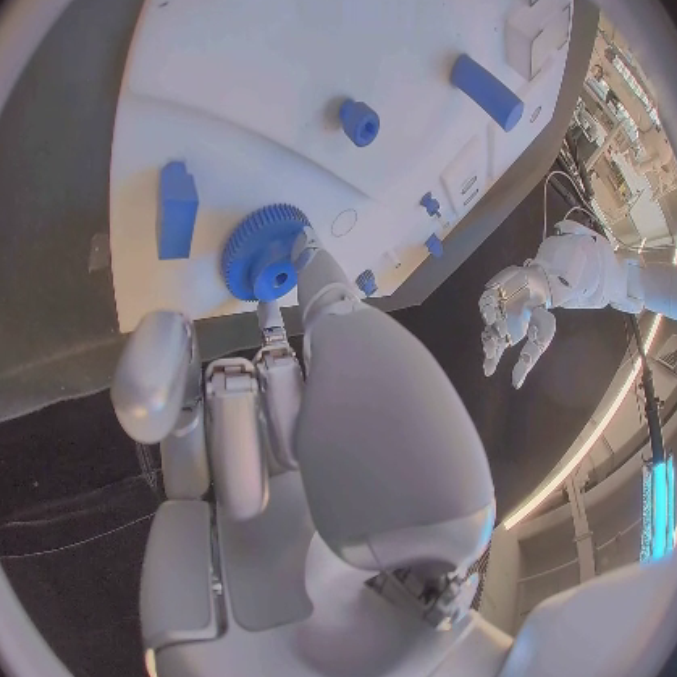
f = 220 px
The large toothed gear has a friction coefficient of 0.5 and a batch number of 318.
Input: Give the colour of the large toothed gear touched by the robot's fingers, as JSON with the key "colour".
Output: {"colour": "blue"}
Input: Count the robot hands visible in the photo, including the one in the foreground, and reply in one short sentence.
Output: There are two robot hands visible.
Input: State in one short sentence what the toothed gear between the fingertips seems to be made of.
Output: It seems to be made of plastic.
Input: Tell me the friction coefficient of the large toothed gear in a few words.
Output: A friction coefficient of 0.5.
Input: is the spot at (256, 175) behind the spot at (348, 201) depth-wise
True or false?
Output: false
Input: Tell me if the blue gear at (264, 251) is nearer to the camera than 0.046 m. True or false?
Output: false
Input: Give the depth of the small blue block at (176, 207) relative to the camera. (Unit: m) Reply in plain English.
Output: The camera sees the small blue block at (176, 207) at a depth of 0.052 m.
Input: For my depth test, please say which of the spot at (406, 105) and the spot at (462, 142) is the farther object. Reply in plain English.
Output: Checking the spot at (406, 105) against the spot at (462, 142), the farther from the camera turns out to be the spot at (462, 142).
